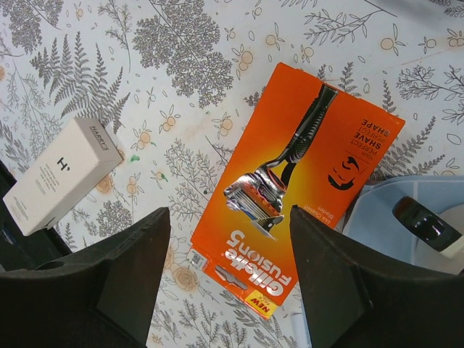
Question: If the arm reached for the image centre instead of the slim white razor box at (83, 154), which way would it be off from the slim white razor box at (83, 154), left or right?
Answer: right

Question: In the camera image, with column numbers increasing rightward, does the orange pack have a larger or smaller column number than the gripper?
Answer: larger

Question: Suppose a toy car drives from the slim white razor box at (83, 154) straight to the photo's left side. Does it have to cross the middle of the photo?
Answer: no

